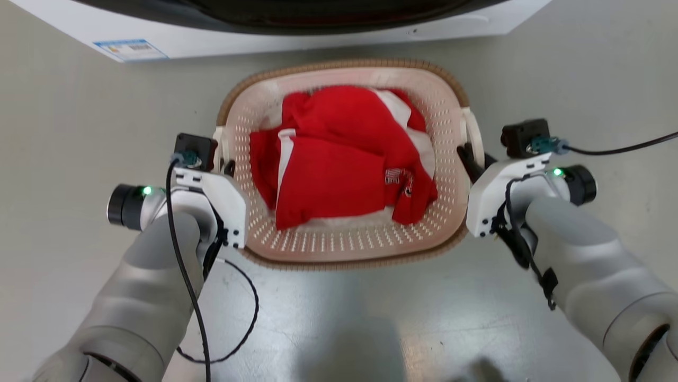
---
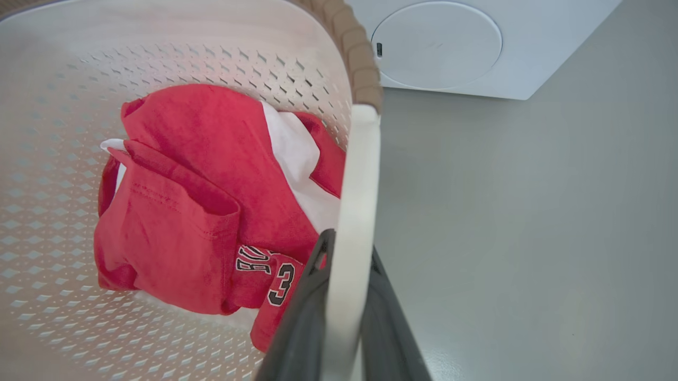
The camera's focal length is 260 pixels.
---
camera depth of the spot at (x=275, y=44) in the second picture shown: 13.2 cm
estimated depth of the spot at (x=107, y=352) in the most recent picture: 18.8 cm
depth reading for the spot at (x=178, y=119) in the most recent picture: 18.2 cm
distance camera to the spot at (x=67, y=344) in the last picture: 18.7 cm
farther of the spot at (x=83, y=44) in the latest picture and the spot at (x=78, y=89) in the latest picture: the spot at (x=78, y=89) in the latest picture
